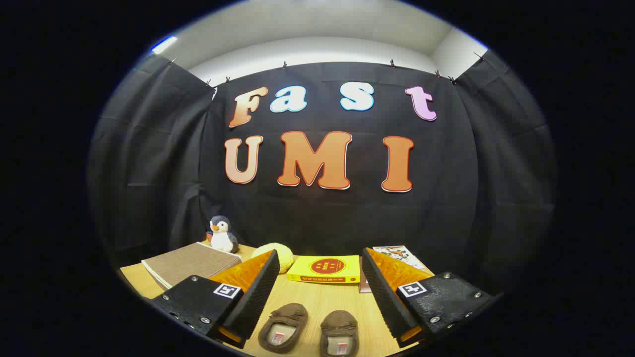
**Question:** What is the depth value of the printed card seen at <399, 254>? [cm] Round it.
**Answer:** 52 cm

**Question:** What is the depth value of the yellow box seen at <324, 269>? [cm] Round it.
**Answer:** 50 cm

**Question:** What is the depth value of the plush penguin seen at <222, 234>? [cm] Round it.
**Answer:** 59 cm

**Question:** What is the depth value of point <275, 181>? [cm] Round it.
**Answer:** 81 cm

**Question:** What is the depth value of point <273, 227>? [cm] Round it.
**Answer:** 82 cm

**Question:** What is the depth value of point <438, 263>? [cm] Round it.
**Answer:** 66 cm

